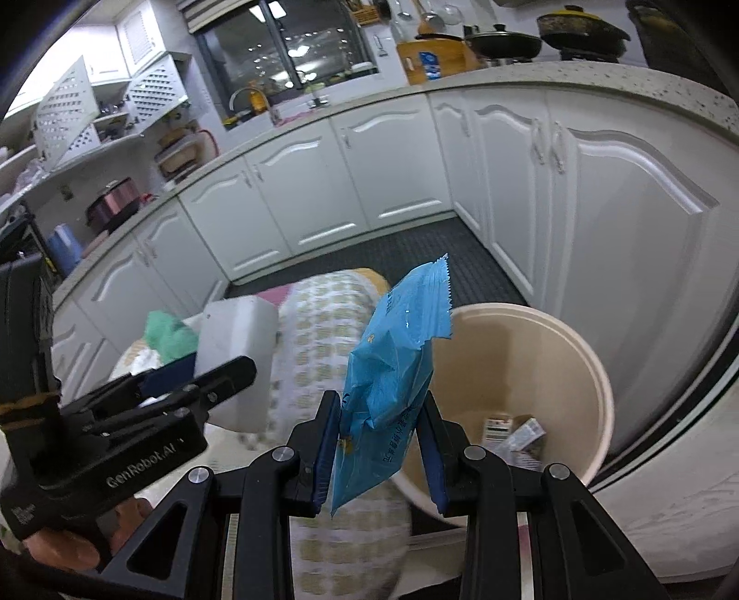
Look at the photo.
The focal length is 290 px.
Query: Please determine how far apart the surface at (476, 216) and the surface at (524, 115) are.
Result: 65.5cm.
Query: Is the surface at (207, 263) in excess of 60cm from the lens? Write 1 for yes and 0 for no.
Result: 1
Query: Work out how far the surface at (330, 160) is from the camera's viewpoint.
Result: 118.5cm.
Query: The surface at (524, 115) is how far from the camera?
Result: 42.9cm.
Query: Under 60cm from the camera, the surface at (476, 216)? Write 1 for yes and 0 for no.
Result: 0
Query: Compute the depth of the surface at (220, 305) in camera coordinates.
Result: 17.8cm.
